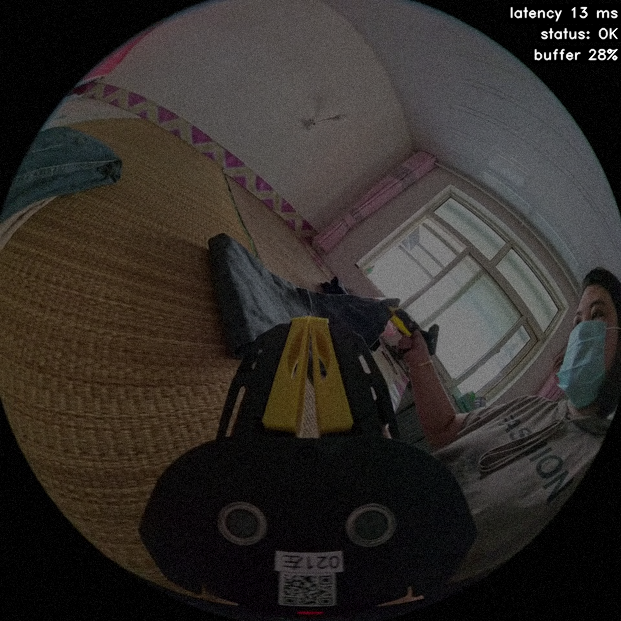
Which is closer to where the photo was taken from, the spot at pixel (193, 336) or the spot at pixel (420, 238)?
The closer one is the spot at pixel (193, 336).
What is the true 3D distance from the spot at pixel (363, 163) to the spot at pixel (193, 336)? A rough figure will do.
Best guess: 10 ft.
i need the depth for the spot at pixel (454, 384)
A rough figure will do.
The depth is 5 ft.
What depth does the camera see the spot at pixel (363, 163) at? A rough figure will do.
It's roughly 7 ft from the lens.
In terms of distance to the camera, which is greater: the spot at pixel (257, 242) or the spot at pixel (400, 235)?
The spot at pixel (400, 235) is more distant.
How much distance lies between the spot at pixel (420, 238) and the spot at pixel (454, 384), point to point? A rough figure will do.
I get 7 ft.
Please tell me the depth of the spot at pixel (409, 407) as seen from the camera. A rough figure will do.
About 6 ft from the camera.
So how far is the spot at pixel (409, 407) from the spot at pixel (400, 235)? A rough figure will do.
7 ft or so.
